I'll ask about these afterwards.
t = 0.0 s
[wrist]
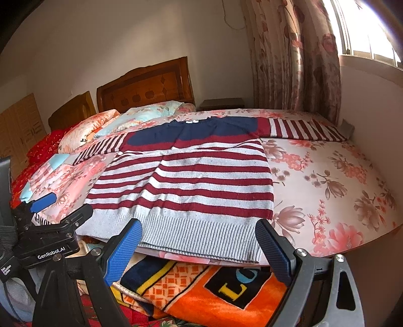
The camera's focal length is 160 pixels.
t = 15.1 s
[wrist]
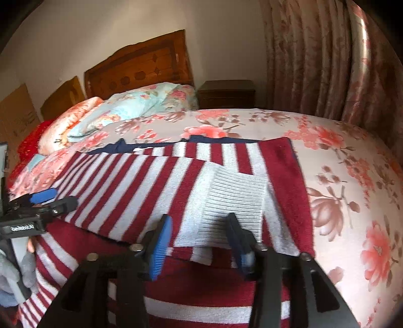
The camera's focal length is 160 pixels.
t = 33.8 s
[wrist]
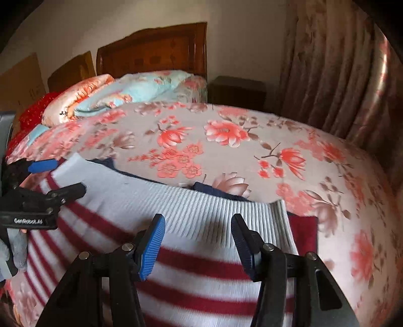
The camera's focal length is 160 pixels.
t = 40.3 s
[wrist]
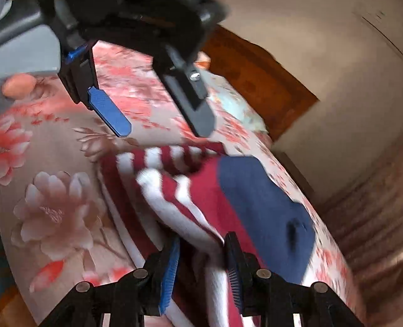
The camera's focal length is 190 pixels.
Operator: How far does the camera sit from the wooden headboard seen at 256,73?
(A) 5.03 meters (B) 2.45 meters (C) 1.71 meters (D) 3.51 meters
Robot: C
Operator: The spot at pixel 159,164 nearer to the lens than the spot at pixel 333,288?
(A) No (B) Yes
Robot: B
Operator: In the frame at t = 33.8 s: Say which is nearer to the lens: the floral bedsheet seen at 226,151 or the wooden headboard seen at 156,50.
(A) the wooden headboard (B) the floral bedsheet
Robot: B
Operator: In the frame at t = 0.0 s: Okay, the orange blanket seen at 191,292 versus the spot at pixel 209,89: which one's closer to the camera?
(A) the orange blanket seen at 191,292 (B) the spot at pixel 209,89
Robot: A
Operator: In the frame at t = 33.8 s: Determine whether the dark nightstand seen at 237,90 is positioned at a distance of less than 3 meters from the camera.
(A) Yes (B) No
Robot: A
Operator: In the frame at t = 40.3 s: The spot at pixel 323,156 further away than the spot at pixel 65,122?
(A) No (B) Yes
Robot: B
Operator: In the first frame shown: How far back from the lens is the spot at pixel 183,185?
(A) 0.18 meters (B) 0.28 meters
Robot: B
